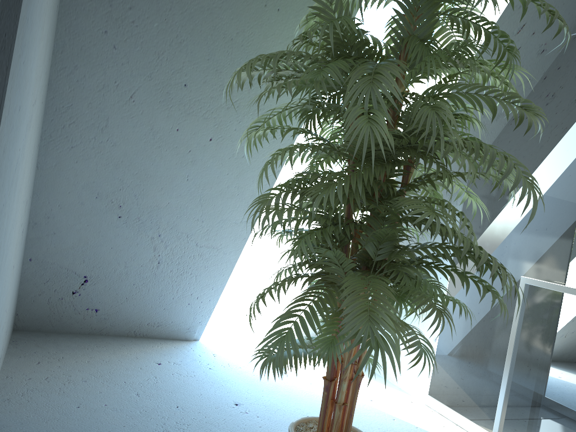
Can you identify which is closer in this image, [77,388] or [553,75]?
[77,388]

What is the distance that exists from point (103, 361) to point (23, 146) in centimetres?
162

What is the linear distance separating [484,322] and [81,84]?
2.26 meters

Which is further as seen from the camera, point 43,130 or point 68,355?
point 68,355

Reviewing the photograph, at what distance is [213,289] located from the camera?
3066mm

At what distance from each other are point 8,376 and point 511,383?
236cm

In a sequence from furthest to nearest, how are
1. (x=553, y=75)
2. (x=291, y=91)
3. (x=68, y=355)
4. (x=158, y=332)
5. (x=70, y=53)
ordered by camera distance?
(x=158, y=332)
(x=68, y=355)
(x=553, y=75)
(x=70, y=53)
(x=291, y=91)

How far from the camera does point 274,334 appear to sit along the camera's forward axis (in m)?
1.40

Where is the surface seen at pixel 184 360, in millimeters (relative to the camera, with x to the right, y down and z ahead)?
(-602, 845, 2911)

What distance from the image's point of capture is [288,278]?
5.55 feet

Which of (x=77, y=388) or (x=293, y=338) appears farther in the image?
(x=77, y=388)

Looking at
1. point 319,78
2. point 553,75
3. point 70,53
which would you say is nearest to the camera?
point 319,78

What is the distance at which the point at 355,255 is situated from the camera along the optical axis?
156cm

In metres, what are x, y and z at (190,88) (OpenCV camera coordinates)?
(-0.42, -0.55, 2.17)

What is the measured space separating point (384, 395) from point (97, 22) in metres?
2.45

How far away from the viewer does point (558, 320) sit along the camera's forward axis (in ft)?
7.40

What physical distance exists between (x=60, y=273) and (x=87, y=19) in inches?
55.5

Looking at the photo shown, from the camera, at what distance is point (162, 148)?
2337 millimetres

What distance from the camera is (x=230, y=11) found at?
1995 millimetres

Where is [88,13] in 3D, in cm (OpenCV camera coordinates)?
(-75, -76, 188)

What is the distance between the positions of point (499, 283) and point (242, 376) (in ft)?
4.87

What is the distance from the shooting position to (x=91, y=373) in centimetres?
247

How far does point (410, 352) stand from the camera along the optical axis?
180 cm
